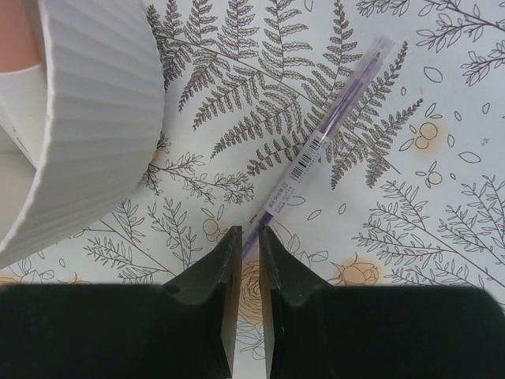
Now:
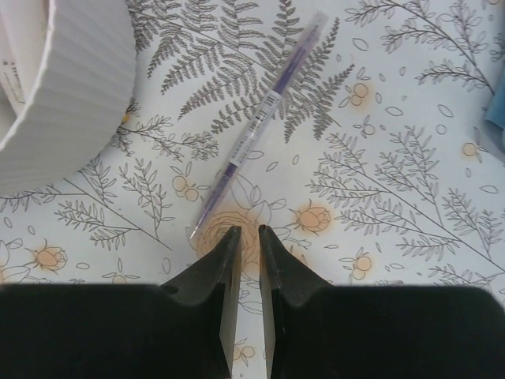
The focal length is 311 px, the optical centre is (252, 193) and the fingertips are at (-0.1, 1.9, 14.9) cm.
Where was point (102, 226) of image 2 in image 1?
[130, 264]
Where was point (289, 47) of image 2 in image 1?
[343, 78]
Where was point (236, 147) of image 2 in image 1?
[274, 194]
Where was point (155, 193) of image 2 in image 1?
[184, 236]
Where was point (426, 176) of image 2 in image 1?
[503, 236]
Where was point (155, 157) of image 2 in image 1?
[185, 198]
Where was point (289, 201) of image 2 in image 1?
[332, 254]
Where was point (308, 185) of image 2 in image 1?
[356, 238]
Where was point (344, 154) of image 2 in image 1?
[401, 205]
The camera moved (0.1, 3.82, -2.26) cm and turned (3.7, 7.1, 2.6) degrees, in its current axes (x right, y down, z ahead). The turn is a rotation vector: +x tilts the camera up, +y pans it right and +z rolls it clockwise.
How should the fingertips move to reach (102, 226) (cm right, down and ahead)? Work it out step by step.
In image 1: (130, 264)
Lens distortion: small
Without the rotation = (130, 264) rotated by (-3.7, -7.1, -2.6) degrees = (84, 297)
Parallax in y = 297 - 226 = 71 px
Pixels from centre = 297 - 193 = 104 px
Depth = (focal length × move down - pixels from centre × move ahead) / parallax = (311 × 3.82 - 104 × (-2.26)) / 71 = (1188.02 - (-235.04)) / 71 = 1423.06 / 71 = 20.0 cm
Right of the camera ≈ -9.8 cm
Down from the camera ≈ 2.2 cm
From the fingertips = (right, down, depth) - fingertips = (-9.8, 2.2, 20.0) - (-0.1, 1.9, 14.9) = (-9.7, 0.3, 5.1) cm
Would closing now pinch that exact spot? no
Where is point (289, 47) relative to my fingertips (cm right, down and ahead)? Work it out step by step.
In image 1: (343, 78)
Lens distortion: small
Without the rotation = (343, 78) rotated by (-3.7, -7.1, -2.6) degrees = (296, 100)
Parallax in y = 100 - 47 = 53 px
Pixels from centre = 100 - 193 = -93 px
Depth = (focal length × move down - pixels from centre × move ahead) / parallax = (311 × 3.82 - (-93) × (-2.26)) / 53 = (1188.02 - 210.18) / 53 = 977.84 / 53 = 18.4 cm
Right of the camera = (x - centre x) × depth / focal length = (289 - 252) × 18.4 / 311 = 2.2 cm
Down from the camera = (y - centre y) × depth / focal length = (47 - 193) × 18.4 / 311 = -8.6 cm
From the fingertips = (right, down, depth) - fingertips = (2.2, -8.6, 18.4) - (-0.1, 1.9, 14.9) = (2.3, -10.5, 3.5) cm
Would closing now pinch that exact spot? no
